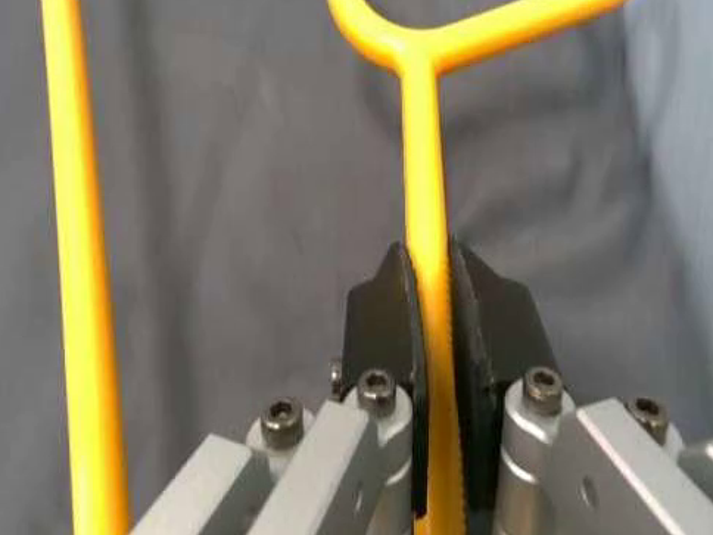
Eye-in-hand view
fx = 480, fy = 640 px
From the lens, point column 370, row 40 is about 0.153 m away.
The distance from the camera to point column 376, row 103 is 0.220 m.
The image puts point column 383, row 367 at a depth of 0.096 m.
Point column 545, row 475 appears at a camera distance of 0.082 m.
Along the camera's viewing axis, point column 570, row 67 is 0.225 m out.
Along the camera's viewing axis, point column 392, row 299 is 0.112 m out.
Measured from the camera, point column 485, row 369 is 0.094 m away.
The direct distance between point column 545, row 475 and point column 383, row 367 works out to 0.034 m.
